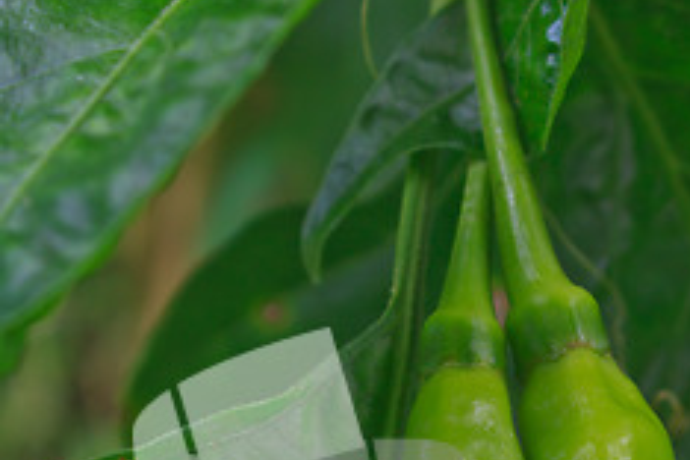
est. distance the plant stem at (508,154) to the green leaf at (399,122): 1.5 centimetres.
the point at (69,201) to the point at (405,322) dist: 4.8 centimetres.
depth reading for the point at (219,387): 19.3 centimetres.
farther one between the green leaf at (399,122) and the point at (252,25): The green leaf at (399,122).
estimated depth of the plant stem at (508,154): 17.0 centimetres.
